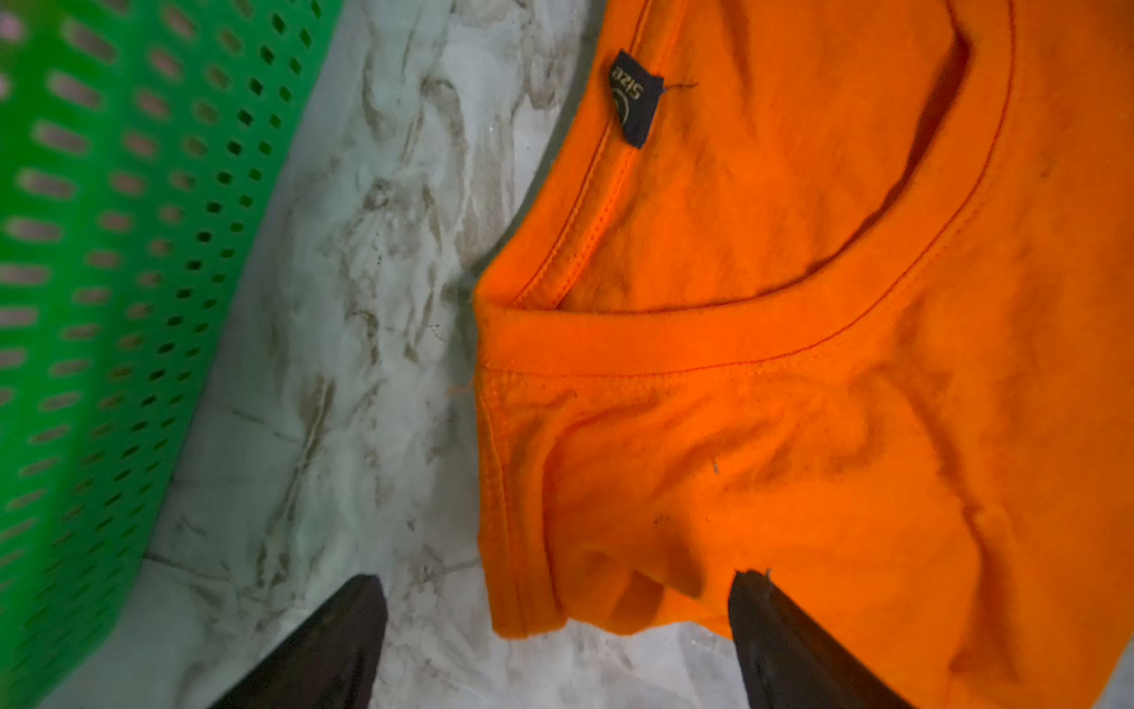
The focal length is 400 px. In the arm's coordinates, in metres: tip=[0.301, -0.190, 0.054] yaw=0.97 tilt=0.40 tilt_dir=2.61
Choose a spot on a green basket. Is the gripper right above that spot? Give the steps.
Green basket: at (155, 94)
Going straight down, the gripper lands at: (564, 526)
Gap right in the picture ~ -0.080 m
Gap up in the picture ~ 0.103 m
Picture right, in the arm's axes = (cos(yaw), sin(yaw)) = (cos(0.97), sin(0.97)) = (0.565, 0.825)
Picture up, in the arm's axes = (-sin(yaw), cos(yaw)) = (-0.825, 0.565)
Move = gap right * picture right + gap up * picture up = -0.080 * (0.565, 0.825) + 0.103 * (-0.825, 0.565) = (-0.130, -0.008) m
Target = tip + move = (0.301, -0.190) + (-0.130, -0.008) = (0.171, -0.198) m
Distance to move = sqrt((-0.130)**2 + (-0.008)**2) = 0.130 m
Lined up (within 0.02 m)? 0.130 >= 0.02, so no
